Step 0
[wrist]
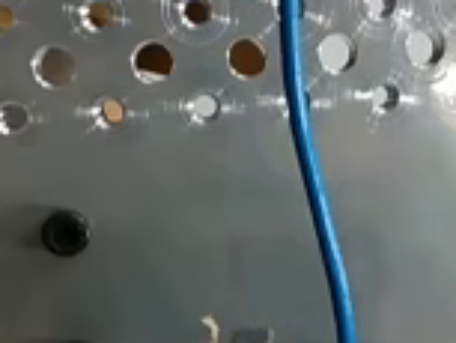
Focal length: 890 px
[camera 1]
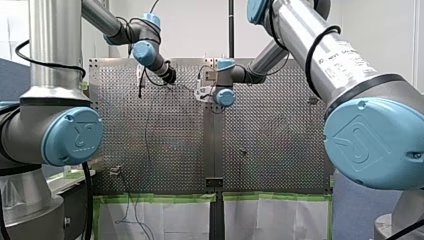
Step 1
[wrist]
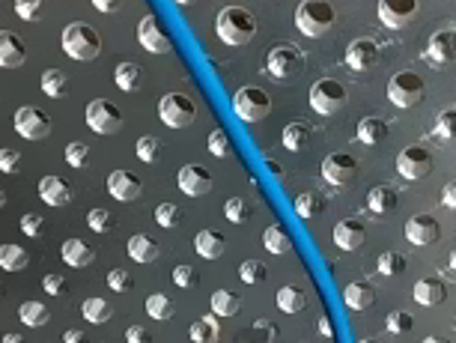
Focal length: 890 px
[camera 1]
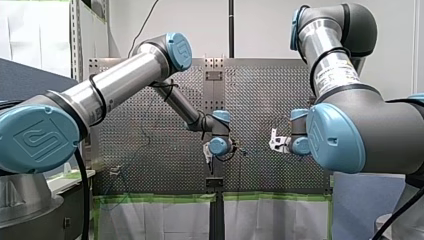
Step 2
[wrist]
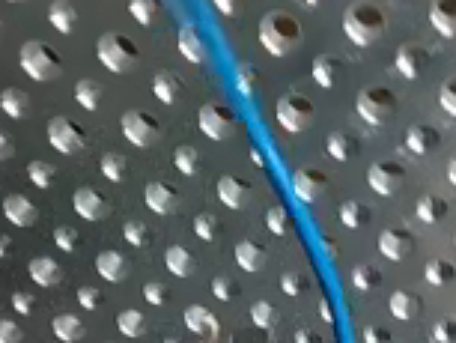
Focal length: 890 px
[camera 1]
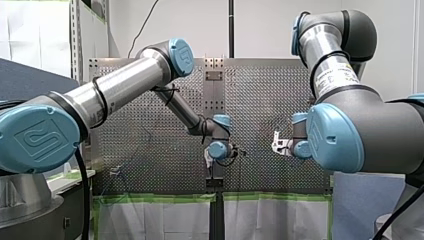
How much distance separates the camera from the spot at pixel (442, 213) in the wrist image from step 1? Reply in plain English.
Approximately 23.5 cm.

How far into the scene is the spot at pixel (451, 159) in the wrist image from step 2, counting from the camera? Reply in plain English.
Close to 22.0 cm.

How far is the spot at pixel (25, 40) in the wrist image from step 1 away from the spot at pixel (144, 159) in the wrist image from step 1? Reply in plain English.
About 4.1 cm, straight-line.

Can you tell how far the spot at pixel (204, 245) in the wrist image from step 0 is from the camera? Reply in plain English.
Estimated at 20.4 cm.

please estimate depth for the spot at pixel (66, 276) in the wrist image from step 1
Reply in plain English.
The camera is 27.3 cm from the spot at pixel (66, 276) in the wrist image from step 1.

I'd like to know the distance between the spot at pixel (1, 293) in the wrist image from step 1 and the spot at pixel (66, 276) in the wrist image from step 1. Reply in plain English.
2.5 cm

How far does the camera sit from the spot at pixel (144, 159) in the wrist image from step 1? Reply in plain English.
Around 24.9 cm.

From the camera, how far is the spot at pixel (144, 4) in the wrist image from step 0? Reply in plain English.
The spot at pixel (144, 4) in the wrist image from step 0 sits about 19.7 cm away.

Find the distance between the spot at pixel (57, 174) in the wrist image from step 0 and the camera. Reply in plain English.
Close to 20.1 cm.

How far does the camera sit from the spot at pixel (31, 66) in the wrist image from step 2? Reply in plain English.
23.5 cm or so.

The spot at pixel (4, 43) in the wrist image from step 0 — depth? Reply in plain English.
Approximately 19.7 cm.

